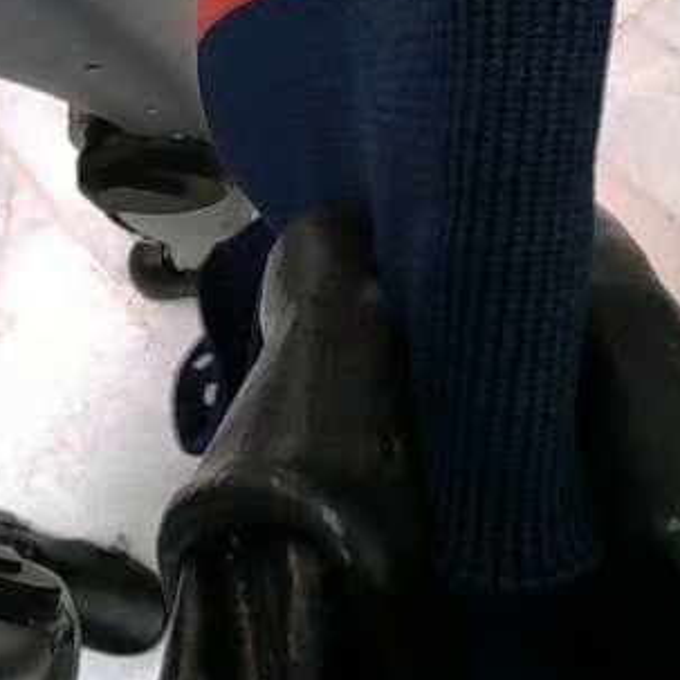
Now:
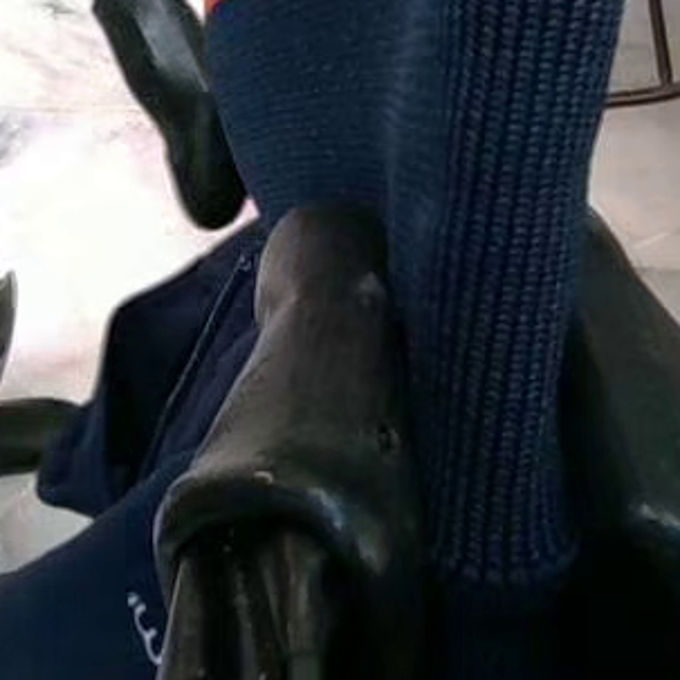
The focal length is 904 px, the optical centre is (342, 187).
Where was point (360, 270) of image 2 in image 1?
on the gripper
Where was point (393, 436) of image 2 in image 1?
on the gripper
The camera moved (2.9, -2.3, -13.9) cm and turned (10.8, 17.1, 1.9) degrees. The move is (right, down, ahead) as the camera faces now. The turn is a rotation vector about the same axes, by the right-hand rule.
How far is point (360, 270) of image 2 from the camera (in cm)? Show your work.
Match in image 1: it moves with the camera, so can't triangulate
Depth by eye ~ 7.1 cm
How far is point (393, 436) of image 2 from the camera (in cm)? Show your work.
Match in image 1: it moves with the camera, so can't triangulate
Depth by eye ~ 5.8 cm
